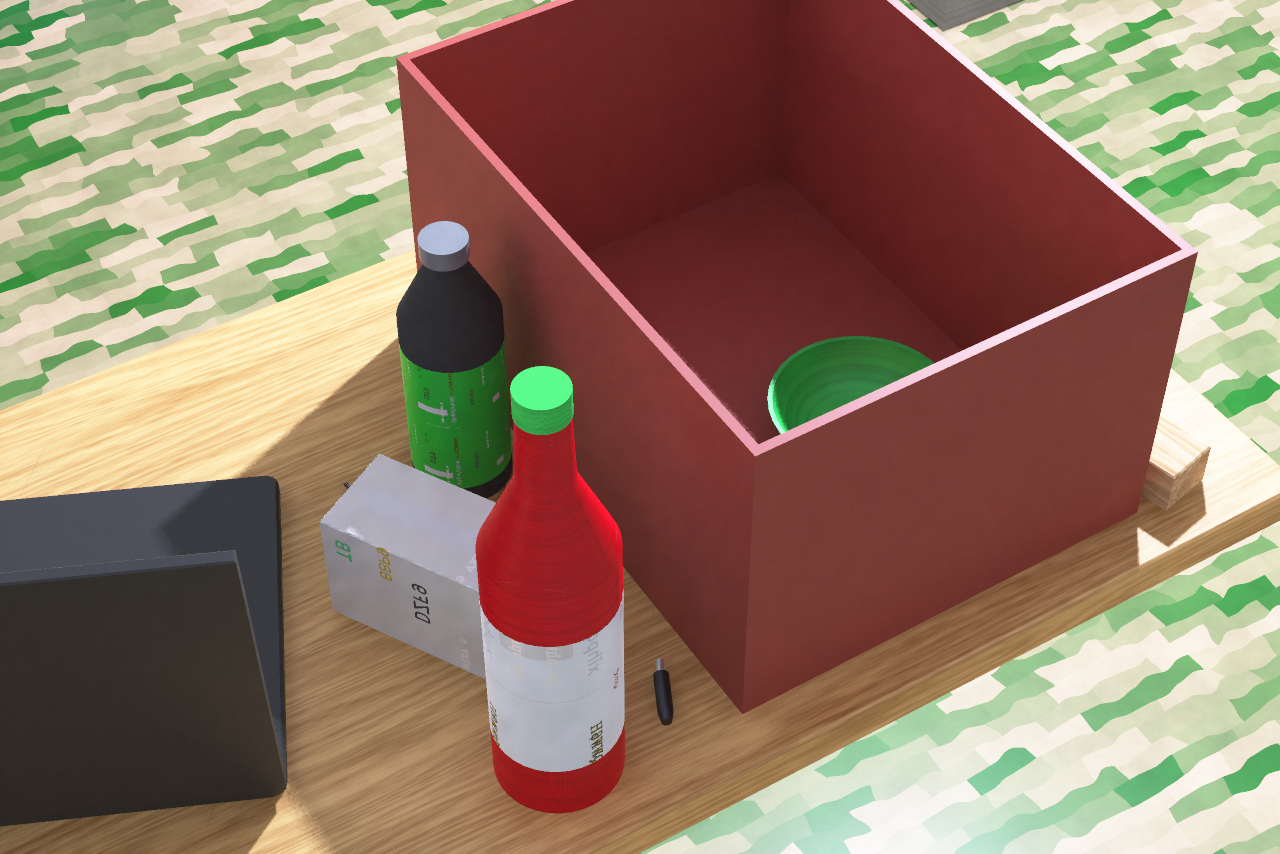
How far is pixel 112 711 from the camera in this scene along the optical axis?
119.2cm

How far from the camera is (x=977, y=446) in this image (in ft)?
4.19

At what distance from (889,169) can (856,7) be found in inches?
4.45

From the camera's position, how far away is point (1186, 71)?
2972 millimetres

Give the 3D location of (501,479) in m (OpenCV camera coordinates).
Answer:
(-0.088, 0.033, 1.441)

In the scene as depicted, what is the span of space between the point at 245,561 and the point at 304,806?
0.592 feet

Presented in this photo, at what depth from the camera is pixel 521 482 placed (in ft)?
3.66

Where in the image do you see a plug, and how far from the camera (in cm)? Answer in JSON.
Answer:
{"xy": [663, 693], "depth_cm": 132.1}

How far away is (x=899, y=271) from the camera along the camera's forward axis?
1.56 meters

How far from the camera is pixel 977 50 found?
3.00 m

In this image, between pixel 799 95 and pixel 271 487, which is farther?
pixel 799 95

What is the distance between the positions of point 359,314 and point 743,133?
0.30m

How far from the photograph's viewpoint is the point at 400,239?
2.74 metres

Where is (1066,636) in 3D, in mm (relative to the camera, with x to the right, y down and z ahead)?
(437, 214, 2313)

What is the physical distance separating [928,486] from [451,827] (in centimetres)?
33.0

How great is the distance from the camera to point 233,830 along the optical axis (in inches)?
49.88

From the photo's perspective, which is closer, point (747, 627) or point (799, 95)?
point (747, 627)
